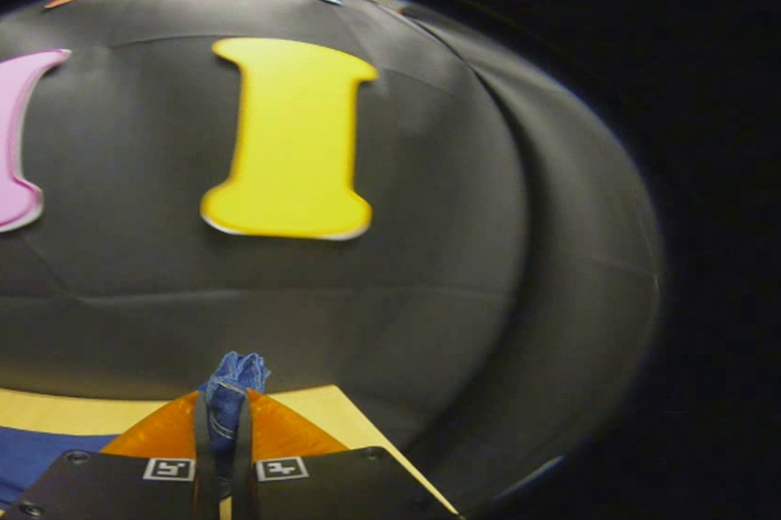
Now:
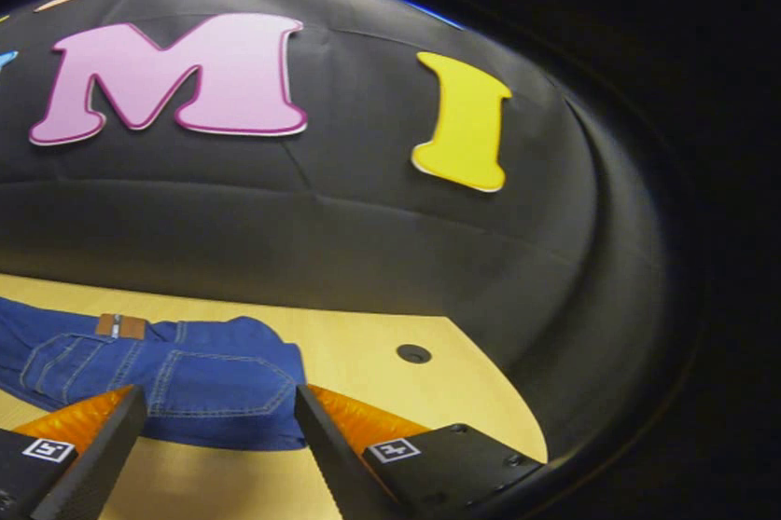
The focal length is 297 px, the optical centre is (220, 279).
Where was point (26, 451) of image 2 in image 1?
on the gripper
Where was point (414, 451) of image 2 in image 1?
on the gripper
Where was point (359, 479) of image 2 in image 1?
on the gripper
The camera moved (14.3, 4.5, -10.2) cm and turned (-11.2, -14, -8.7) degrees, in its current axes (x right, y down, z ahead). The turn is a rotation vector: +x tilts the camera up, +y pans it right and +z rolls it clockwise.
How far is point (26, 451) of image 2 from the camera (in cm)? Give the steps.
Same point in image 1: it moves with the camera, so can't triangulate
Estimated depth ~ 6.4 cm
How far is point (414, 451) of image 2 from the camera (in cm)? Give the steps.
Same point in image 1: it moves with the camera, so can't triangulate
Estimated depth ~ 6.3 cm
